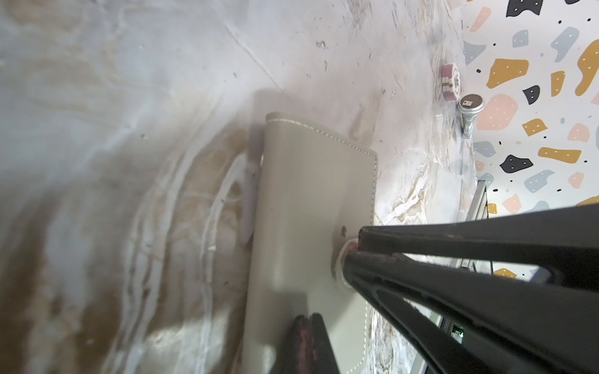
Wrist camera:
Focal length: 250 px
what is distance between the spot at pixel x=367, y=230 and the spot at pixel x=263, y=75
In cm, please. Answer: 7.2 cm.
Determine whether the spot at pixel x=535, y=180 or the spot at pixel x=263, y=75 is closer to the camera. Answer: The spot at pixel x=263, y=75.
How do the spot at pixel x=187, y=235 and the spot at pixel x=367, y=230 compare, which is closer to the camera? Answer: The spot at pixel x=187, y=235.
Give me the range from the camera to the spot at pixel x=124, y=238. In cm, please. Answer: 6.9 cm.
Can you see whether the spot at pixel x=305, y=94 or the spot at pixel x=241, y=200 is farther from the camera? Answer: The spot at pixel x=305, y=94.
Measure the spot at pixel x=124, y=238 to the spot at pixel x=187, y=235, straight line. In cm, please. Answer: 1.7 cm.
